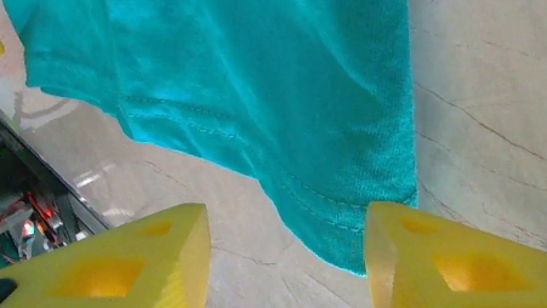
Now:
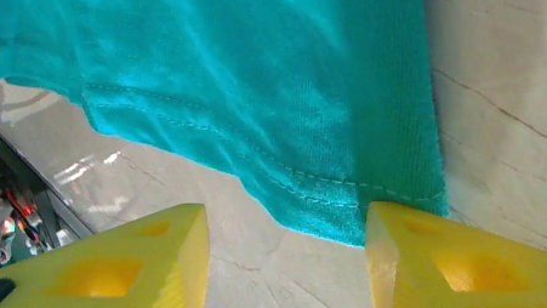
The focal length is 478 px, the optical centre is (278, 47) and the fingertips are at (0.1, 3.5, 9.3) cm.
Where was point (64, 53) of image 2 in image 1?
[97, 67]
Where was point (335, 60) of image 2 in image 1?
[342, 79]
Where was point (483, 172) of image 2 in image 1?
[467, 174]
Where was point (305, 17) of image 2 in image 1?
[317, 42]
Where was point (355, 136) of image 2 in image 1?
[359, 147]
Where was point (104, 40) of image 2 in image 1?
[142, 58]
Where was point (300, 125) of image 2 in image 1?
[306, 136]
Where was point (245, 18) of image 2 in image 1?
[265, 43]
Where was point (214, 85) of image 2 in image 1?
[238, 99]
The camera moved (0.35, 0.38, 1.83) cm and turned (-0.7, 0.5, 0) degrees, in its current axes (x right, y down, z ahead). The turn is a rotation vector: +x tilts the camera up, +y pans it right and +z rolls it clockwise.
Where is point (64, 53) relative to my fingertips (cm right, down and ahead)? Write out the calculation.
Match in image 1: (97, 67)
Lens distortion: small
Corrected for the turn = (97, 67) rotated by (0.7, -0.5, 0) degrees = (92, 61)
Disparity in x = 92 - 64 = 28 px
Pixels from centre = 92 - 278 = -186 px
Depth = (focal length * move right - pixels from centre * move ahead) / disparity = (478 * 0.35 - (-186) * 1.83) / 28 = (167.3 - (-340.38)) / 28 = 507.68 / 28 = 18.1 cm
Right of the camera = (x - centre x) * depth / focal length = (64 - 278) * 18.1 / 478 = -8.1 cm
Down from the camera = (y - centre y) * depth / focal length = (53 - 47) * 18.1 / 478 = 0.2 cm
Offset = (right, down, depth) - fingertips = (-8.1, 0.2, 18.1) - (0.1, 3.5, 9.3) = (-8.2, -3.3, 8.8) cm
Between the fingers? no
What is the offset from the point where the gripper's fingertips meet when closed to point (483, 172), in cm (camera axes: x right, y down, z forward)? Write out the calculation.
Match in image 1: (467, 174)
Lens distortion: small
Corrected for the turn = (467, 174) rotated by (0.7, -0.5, 0) degrees = (462, 167)
Disparity in x = 462 - 483 = -21 px
Pixels from centre = 462 - 278 = 184 px
Depth = (focal length * move right - pixels from centre * move ahead) / disparity = (478 * 0.35 - 184 * 1.83) / (-21) = (167.3 - 336.72) / (-21) = -169.42 / (-21) = 8.1 cm
Right of the camera = (x - centre x) * depth / focal length = (483 - 278) * 8.1 / 478 = 3.5 cm
Down from the camera = (y - centre y) * depth / focal length = (172 - 47) * 8.1 / 478 = 2.1 cm
Offset = (right, down, depth) - fingertips = (3.5, 2.1, 8.1) - (0.1, 3.5, 9.3) = (3.4, -1.4, -1.2) cm
Between the fingers? maybe
